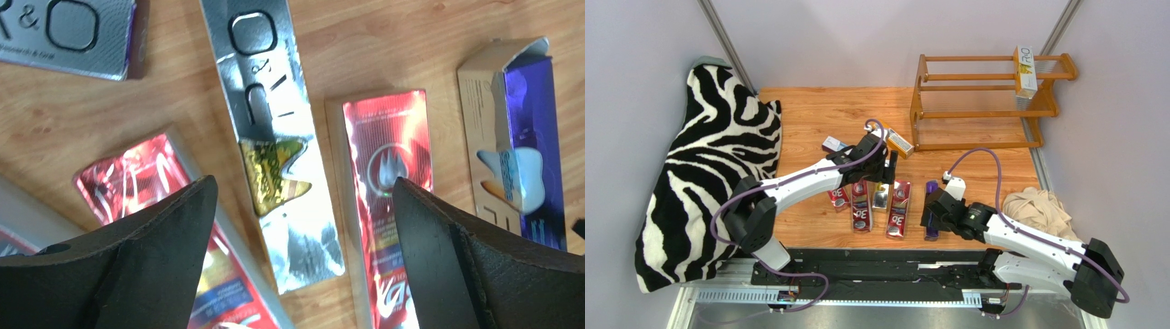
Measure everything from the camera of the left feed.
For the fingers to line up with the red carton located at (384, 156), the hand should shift 50 millimetres to the right.
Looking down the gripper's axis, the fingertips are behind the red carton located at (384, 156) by 54 millimetres.
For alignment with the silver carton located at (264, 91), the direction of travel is left.
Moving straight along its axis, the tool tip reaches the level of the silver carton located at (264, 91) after 66 millimetres.
